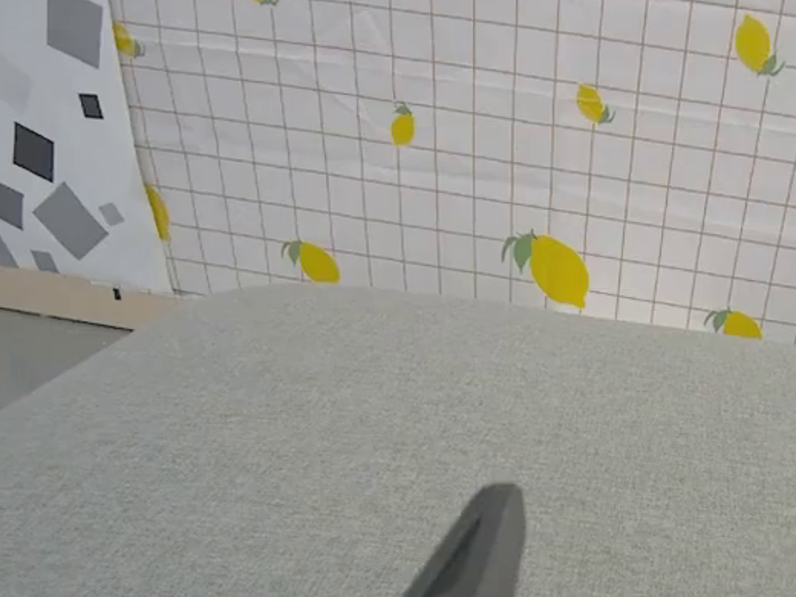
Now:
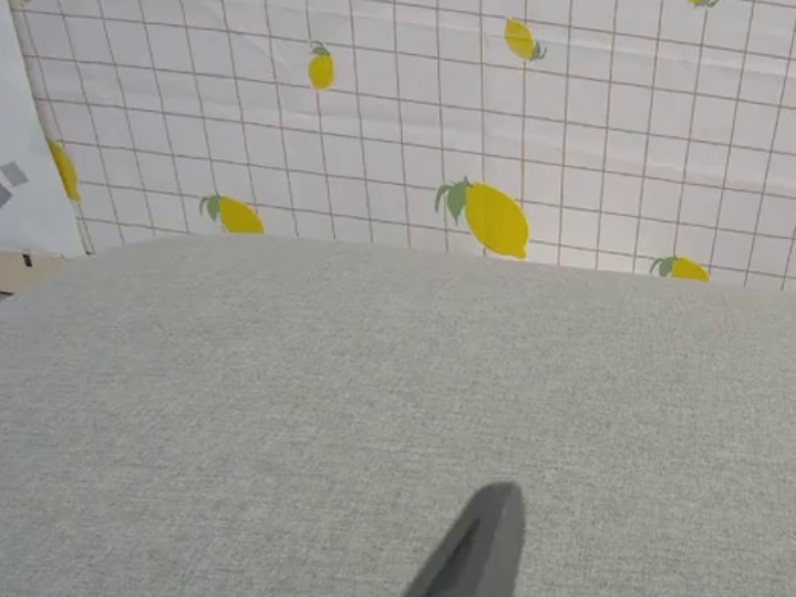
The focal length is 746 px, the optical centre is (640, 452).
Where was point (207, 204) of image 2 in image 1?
[288, 248]
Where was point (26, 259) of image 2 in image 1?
[116, 293]
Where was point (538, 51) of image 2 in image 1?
[606, 114]
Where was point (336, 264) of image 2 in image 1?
[424, 316]
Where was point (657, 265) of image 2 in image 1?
[711, 318]
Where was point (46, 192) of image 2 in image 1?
[140, 232]
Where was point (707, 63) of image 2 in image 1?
[768, 128]
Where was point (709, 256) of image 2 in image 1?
[762, 310]
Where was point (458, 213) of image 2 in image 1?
[523, 263]
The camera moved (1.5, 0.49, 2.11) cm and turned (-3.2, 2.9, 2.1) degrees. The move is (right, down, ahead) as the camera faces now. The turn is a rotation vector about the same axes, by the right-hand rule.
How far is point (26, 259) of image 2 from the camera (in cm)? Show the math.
In image 1: (116, 293)
Lens distortion: too large to triangulate
Depth by eye ≈ 102.8 cm
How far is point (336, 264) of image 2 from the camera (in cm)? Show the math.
In image 1: (424, 316)
Lens distortion: small
With the camera's turn undone = (424, 316) rotated by (3.2, -2.9, -2.1) degrees = (374, 279)
Shift in x = 374 − 336 = 38 px
Pixels from centre = 374 − 640 = -266 px
Depth = (focal length × move right − pixels from centre × move ahead) / shift = (746 × 1.5 − (-266) × 2.11) / 38 = (1119 − (-561.26)) / 38 = 1680.26 / 38 = 44.2 cm
